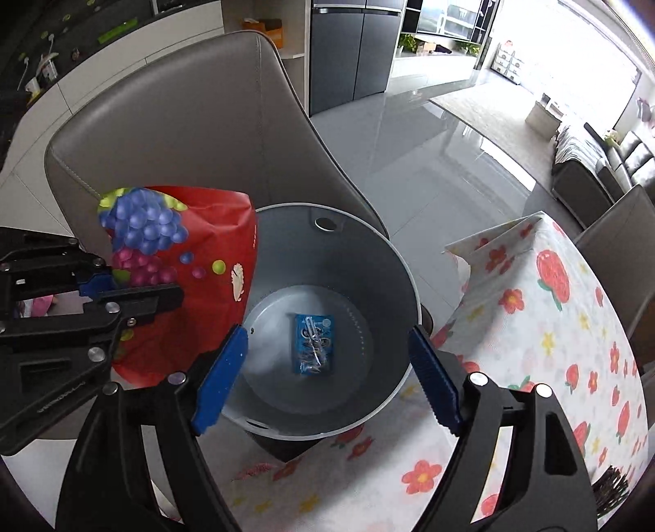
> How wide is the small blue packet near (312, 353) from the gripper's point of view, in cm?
approximately 6.5 cm
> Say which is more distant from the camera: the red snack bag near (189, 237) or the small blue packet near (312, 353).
the small blue packet
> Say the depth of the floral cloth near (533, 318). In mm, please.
approximately 201 mm
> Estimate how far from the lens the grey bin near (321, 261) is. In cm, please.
approximately 34.8 cm
